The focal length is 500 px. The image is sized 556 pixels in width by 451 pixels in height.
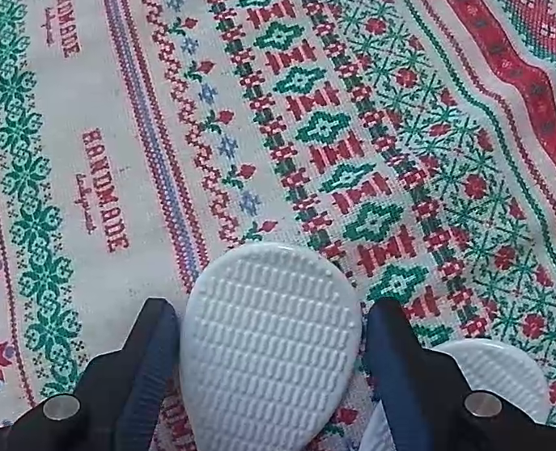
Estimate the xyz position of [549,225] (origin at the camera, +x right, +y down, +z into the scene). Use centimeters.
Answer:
(8.1, 0.1, 13.2)

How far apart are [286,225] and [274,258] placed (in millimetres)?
12

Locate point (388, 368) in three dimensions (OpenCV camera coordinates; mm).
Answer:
(23, 30, 100)

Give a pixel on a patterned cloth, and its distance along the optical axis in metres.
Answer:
[208,4], 0.156 metres

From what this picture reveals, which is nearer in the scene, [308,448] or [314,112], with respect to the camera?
[308,448]

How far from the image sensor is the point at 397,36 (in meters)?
0.152

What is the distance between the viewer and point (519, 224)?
13.2cm

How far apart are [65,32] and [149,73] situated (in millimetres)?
39

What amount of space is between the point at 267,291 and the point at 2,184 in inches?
3.65

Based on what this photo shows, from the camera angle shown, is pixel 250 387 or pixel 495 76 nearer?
pixel 250 387

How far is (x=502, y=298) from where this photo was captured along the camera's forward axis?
0.422 ft

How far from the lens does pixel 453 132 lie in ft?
0.454

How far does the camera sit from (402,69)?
0.492 feet

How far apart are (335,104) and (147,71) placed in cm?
6.1

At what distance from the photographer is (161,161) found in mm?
144

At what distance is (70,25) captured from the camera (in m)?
0.155

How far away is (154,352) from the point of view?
0.341 ft
